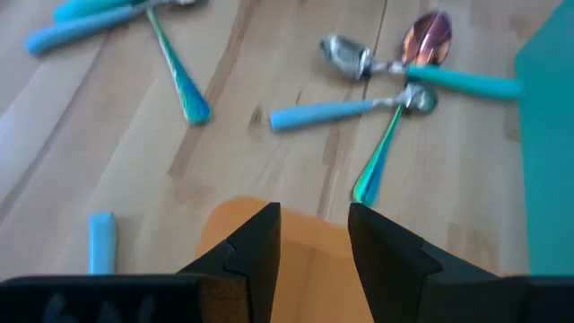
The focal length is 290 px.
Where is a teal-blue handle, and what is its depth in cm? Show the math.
Position in the image: (493, 88)
Opposite edges: (407, 73), (520, 92)
Size in pixels = √((520 − 407)² + (92 − 73)²) = 115 px
Real size ≈ 10.8 cm
Distance = focal length × real size ÷ size in pixels = 290 × 10.8 ÷ 115 = 27.2 cm
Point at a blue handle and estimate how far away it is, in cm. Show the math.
Position in the image: (290, 117)
Opposite edges: (270, 122), (372, 100)
Size in pixels = √((372 − 270)² + (122 − 100)²) = 104 px
Real size ≈ 9.0 cm
Distance = focal length × real size ÷ size in pixels = 290 × 9.0 ÷ 104 = 25.1 cm
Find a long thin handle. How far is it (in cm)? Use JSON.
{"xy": [194, 103], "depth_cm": 23.4}
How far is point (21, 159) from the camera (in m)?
0.210
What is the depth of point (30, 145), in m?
0.213
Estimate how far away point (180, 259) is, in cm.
20.0
